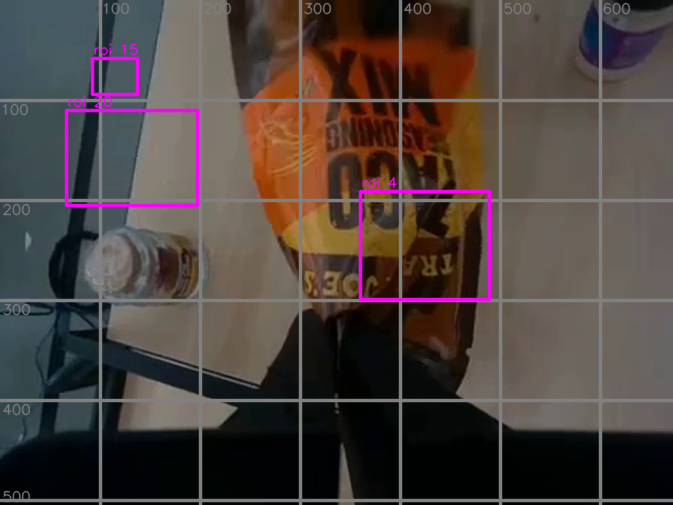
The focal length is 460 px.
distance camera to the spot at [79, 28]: 156.5 cm.
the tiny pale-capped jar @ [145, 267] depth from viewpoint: 21.0 cm.
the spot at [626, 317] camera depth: 33.0 cm.
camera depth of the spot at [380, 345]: 8.7 cm.
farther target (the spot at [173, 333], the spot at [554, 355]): The spot at [554, 355].
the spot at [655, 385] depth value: 32.2 cm.
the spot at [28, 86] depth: 161.8 cm.
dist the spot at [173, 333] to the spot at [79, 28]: 176.7 cm.
